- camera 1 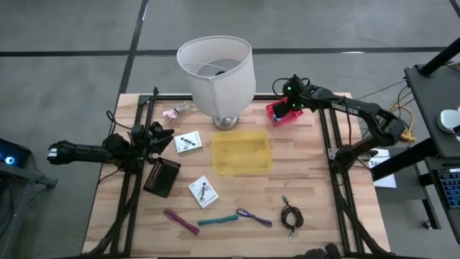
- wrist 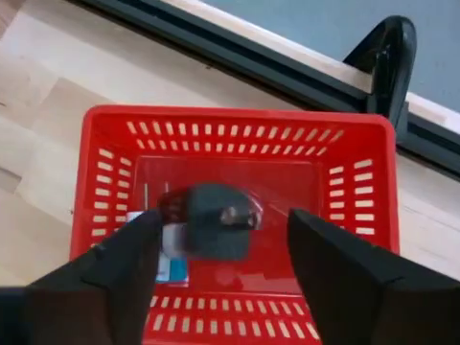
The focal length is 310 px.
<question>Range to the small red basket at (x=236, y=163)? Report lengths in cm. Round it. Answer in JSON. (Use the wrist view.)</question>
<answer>{"estimate_cm": 20}</answer>
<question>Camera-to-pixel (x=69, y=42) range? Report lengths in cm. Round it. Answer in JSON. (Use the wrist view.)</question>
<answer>{"estimate_cm": 21}</answer>
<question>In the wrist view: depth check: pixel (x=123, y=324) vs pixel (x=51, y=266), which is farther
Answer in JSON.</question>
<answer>{"estimate": "pixel (x=51, y=266)"}</answer>
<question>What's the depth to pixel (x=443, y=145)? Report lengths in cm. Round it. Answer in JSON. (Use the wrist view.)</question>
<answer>{"estimate_cm": 21}</answer>
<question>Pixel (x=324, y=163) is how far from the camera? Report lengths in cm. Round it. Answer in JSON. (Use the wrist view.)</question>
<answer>{"estimate_cm": 20}</answer>
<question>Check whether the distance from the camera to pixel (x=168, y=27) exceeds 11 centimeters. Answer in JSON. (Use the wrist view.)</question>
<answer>{"estimate": true}</answer>
